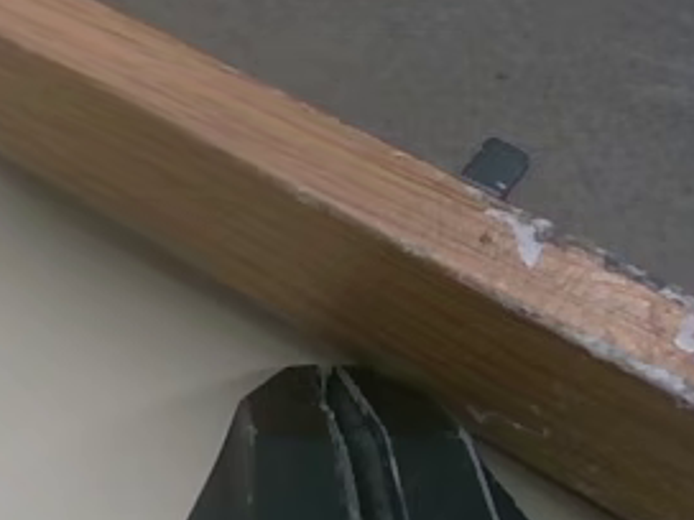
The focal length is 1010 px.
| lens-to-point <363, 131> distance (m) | 0.100 |
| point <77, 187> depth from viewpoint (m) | 0.102 |
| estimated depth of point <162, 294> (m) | 0.109 |
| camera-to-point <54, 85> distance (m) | 0.094 |
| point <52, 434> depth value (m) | 0.099 |
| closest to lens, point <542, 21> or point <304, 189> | point <304, 189> |
